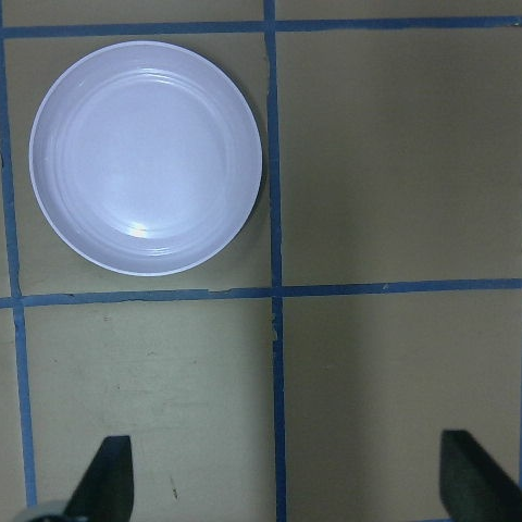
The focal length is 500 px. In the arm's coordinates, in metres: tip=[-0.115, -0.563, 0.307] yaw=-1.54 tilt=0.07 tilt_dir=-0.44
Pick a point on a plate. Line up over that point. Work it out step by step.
Plate: pixel (146, 154)
Where the gripper would land: (250, 307)
Gap right in the picture ~ -0.091 m
Gap up in the picture ~ 0.142 m
Picture right, in the arm's axes = (cos(yaw), sin(yaw)) = (cos(-1.54), sin(-1.54)) = (0.031, -1.000)
Picture up, in the arm's axes = (-sin(yaw), cos(yaw)) = (1.000, 0.031)
Move = gap right * picture right + gap up * picture up = -0.091 * (0.031, -1.000) + 0.142 * (1.000, 0.031) = (0.139, 0.095) m
Goal = tip + move = (-0.115, -0.563) + (0.139, 0.095) = (0.024, -0.468) m
Length of the move = sqrt(0.139**2 + 0.095**2) = 0.168 m
Lined up before the move (within 0.02 m)? 0.168 >= 0.02, so no
